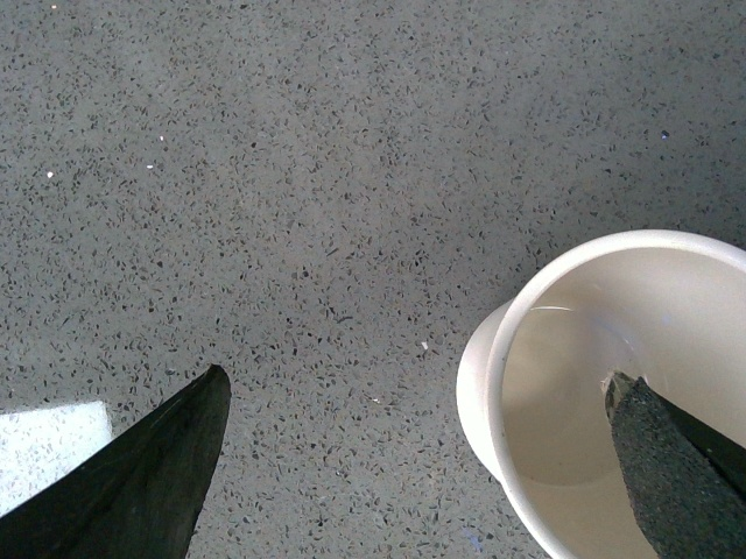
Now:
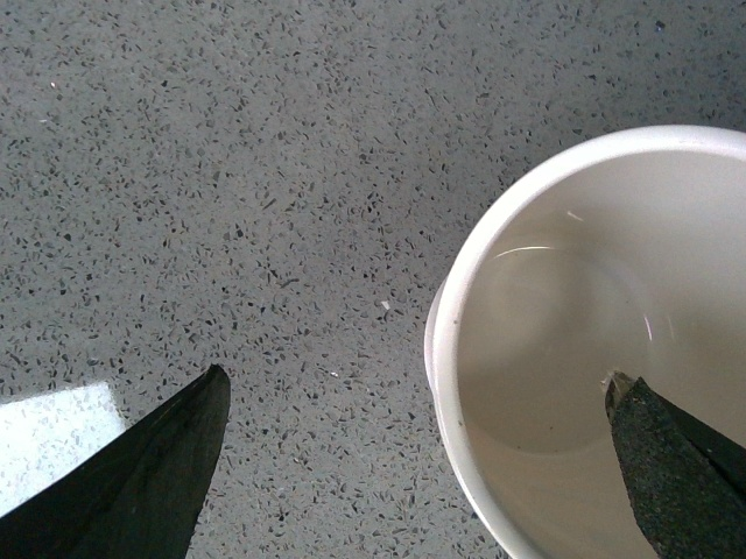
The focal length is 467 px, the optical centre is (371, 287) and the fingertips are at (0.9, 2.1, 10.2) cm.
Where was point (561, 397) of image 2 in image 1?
[570, 438]
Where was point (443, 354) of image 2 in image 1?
[494, 384]
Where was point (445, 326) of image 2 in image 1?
[496, 361]
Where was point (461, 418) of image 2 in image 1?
[503, 431]
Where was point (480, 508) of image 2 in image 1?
[522, 509]
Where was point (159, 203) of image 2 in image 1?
[240, 242]
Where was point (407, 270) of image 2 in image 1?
[445, 317]
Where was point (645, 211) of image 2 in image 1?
[646, 288]
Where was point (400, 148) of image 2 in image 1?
[445, 215]
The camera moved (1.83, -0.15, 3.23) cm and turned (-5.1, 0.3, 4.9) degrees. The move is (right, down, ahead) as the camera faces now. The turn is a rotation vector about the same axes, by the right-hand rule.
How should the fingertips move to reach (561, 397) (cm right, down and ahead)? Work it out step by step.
Same point in image 1: (570, 438)
Lens distortion: small
Without the rotation = (570, 438) rotated by (5.1, -0.3, -4.9) degrees = (573, 376)
Shift in y = 376 - 397 = -21 px
Pixels from centre = 376 - 287 = 89 px
Depth = (focal length * move down - pixels from centre * move ahead) / shift = (467 * (-0.15) - 89 * 3.23) / (-21) = (-70.05 - 287.47) / (-21) = -357.52 / (-21) = 17.0 cm
Right of the camera = (x - centre x) * depth / focal length = (561 - 371) * 17.0 / 467 = 6.9 cm
Down from the camera = (y - centre y) * depth / focal length = (397 - 287) * 17.0 / 467 = 4.0 cm
From the fingertips = (right, down, depth) - fingertips = (6.9, 4.0, 17.0) - (0.9, 2.1, 10.2) = (6.0, 1.9, 6.8) cm
Would the fingertips close on that exact spot? no
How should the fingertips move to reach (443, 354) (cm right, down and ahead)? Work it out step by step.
Same point in image 1: (494, 384)
Lens distortion: small
Without the rotation = (494, 384) rotated by (5.1, -0.3, -4.9) degrees = (496, 331)
Shift in x = 496 - 443 = 53 px
Pixels from centre = 496 - 371 = 125 px
Depth = (focal length * move right - pixels from centre * move ahead) / shift = (467 * 1.83 - 125 * 3.23) / 53 = (854.61 - 403.75) / 53 = 450.86 / 53 = 8.5 cm
Right of the camera = (x - centre x) * depth / focal length = (443 - 371) * 8.5 / 467 = 1.3 cm
Down from the camera = (y - centre y) * depth / focal length = (354 - 287) * 8.5 / 467 = 1.2 cm
From the fingertips = (right, down, depth) - fingertips = (1.3, 1.2, 8.5) - (0.9, 2.1, 10.2) = (0.4, -0.9, -1.7) cm
Would the fingertips close on that exact spot? maybe
